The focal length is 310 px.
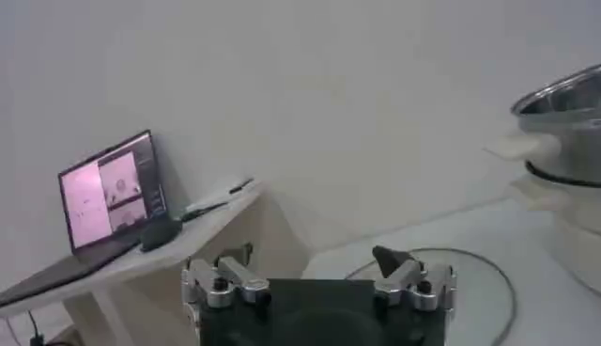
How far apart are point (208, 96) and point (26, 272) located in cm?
102.5

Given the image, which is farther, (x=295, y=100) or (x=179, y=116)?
(x=179, y=116)

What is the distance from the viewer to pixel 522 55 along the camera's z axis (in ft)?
1.922

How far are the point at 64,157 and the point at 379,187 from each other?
37.74 inches

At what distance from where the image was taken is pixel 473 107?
0.631m

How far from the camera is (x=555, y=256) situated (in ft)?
1.452

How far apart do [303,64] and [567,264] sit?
22.87 inches

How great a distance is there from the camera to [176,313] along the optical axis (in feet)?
3.244

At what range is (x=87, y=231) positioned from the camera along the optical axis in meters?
0.906

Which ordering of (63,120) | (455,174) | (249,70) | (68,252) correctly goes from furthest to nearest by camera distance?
(68,252) → (63,120) → (249,70) → (455,174)

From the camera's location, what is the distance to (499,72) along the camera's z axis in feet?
1.981

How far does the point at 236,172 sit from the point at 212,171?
70 mm

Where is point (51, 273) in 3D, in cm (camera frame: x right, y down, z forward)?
(-57.4, 23.1, 71.3)

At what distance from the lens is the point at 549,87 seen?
419 mm

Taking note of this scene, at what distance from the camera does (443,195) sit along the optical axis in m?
0.689

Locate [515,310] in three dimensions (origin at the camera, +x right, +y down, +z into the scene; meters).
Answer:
(0.273, 0.172, 0.387)

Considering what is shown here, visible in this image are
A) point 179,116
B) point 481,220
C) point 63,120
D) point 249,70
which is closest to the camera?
point 481,220

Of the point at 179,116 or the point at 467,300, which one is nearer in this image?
the point at 467,300

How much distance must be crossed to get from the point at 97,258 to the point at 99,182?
32.6 cm

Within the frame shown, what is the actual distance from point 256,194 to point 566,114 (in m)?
0.590

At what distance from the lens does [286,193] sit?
79.0cm

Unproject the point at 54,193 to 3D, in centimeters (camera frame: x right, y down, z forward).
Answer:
(-80.1, 6.5, 101.0)

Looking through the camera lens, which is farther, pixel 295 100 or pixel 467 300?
pixel 295 100
